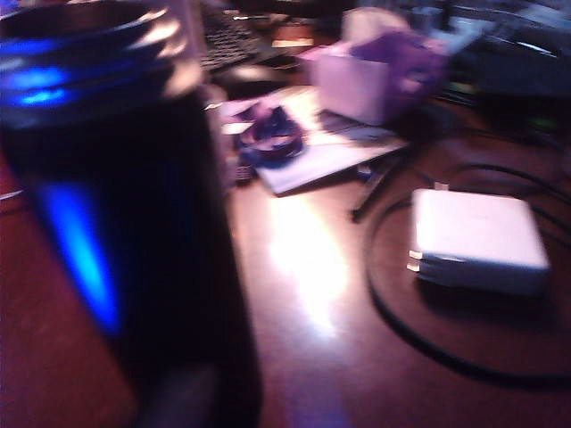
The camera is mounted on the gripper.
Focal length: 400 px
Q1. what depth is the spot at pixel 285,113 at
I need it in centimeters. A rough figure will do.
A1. About 45 centimetres.

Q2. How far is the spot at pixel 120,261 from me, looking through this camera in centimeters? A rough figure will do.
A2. About 13 centimetres.

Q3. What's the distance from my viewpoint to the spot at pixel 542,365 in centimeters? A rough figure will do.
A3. About 23 centimetres.

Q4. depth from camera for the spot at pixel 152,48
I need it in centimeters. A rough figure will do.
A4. About 11 centimetres.

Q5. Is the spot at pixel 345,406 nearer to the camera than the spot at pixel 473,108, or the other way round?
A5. The spot at pixel 345,406.

